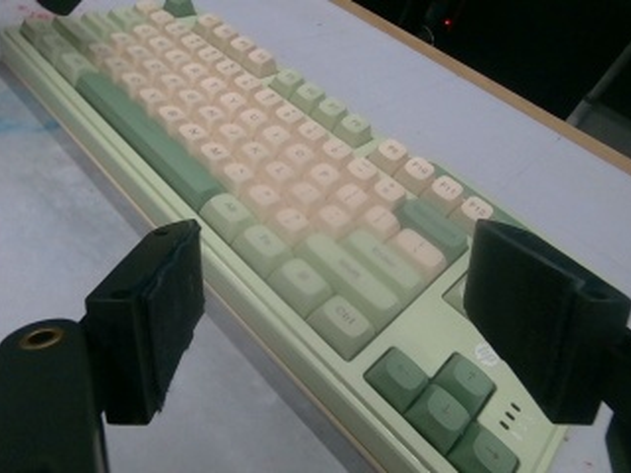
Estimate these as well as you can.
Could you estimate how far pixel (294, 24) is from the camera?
44.2 cm

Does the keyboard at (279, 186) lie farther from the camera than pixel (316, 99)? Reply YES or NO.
NO

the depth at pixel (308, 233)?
19.5 cm

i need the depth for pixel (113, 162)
21.1 cm

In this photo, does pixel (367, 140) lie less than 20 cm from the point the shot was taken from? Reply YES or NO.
NO

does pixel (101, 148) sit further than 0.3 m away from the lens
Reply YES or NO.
NO

